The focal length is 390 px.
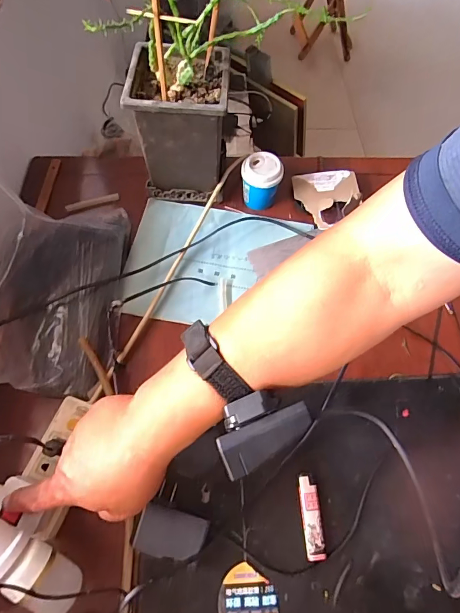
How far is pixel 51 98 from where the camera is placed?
3.963 ft

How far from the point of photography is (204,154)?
0.497 meters

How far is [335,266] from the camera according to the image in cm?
25.8

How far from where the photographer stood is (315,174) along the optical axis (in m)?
0.589

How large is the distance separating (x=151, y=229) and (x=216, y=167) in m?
0.126

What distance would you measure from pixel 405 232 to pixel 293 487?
0.320 metres

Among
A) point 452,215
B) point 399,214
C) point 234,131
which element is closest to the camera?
point 452,215

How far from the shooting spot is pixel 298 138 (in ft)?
4.047

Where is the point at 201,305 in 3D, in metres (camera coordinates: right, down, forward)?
(-0.038, -0.005, 0.524)

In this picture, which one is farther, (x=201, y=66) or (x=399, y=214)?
(x=201, y=66)

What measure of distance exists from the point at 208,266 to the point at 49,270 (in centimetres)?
20.1

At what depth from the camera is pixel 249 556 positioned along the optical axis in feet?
1.374

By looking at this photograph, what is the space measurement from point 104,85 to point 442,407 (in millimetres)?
1293

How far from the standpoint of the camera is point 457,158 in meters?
0.201

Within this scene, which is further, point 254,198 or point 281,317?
point 254,198

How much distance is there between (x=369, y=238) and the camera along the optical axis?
0.254 meters

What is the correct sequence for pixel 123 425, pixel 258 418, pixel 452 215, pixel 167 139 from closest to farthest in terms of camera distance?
1. pixel 452 215
2. pixel 258 418
3. pixel 123 425
4. pixel 167 139

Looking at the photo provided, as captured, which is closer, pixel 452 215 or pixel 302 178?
pixel 452 215

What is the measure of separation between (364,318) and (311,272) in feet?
0.163

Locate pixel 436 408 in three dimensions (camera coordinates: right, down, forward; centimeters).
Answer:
(25.7, 12.4, 49.1)

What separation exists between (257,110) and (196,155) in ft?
2.470

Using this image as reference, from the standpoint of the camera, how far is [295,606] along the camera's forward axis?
40.6 cm

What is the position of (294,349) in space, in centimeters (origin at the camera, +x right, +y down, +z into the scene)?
(4.7, 2.9, 28.2)
